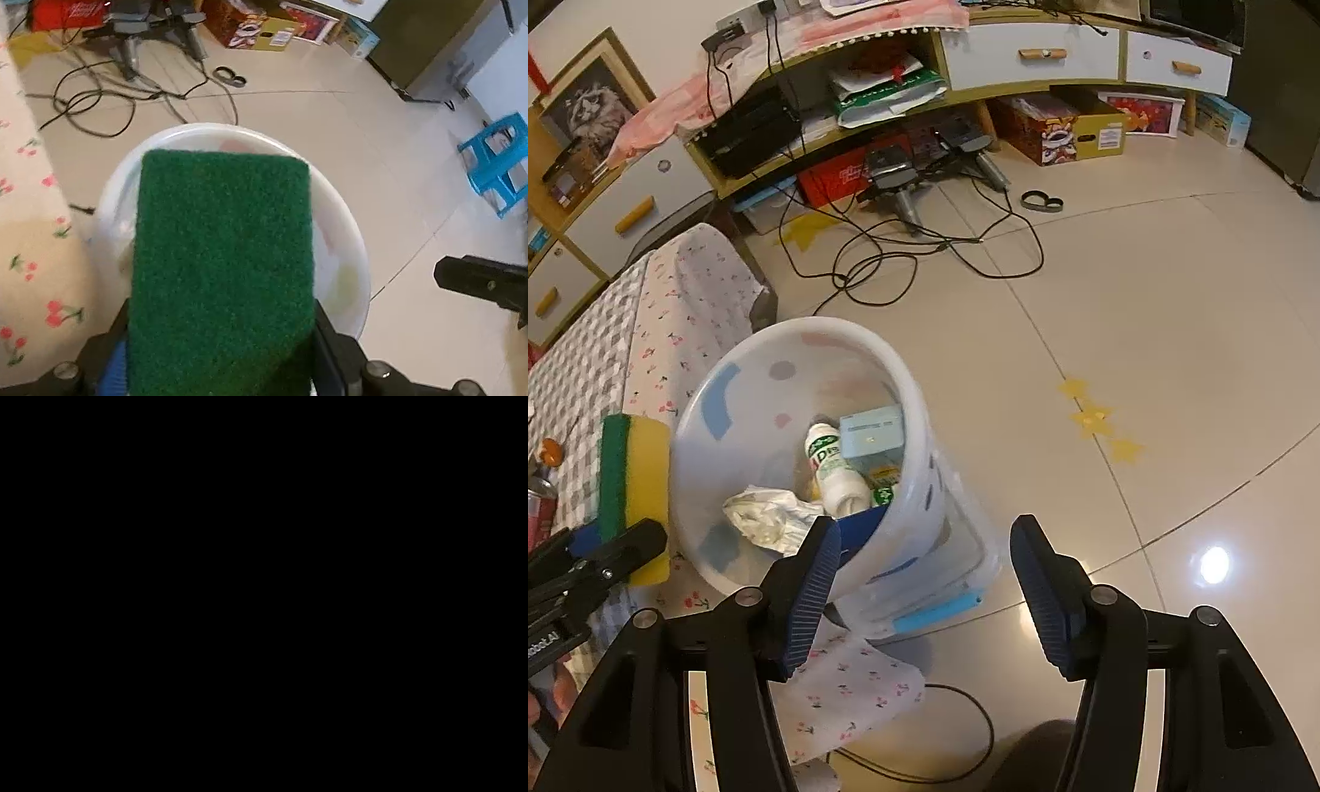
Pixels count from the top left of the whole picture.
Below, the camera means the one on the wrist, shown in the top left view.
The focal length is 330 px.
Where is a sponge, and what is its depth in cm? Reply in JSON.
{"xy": [223, 278], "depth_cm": 9.6}
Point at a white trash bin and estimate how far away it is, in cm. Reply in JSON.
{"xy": [348, 230], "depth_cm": 23.5}
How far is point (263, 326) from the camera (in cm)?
9.4
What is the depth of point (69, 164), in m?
0.518
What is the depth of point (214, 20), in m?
0.893
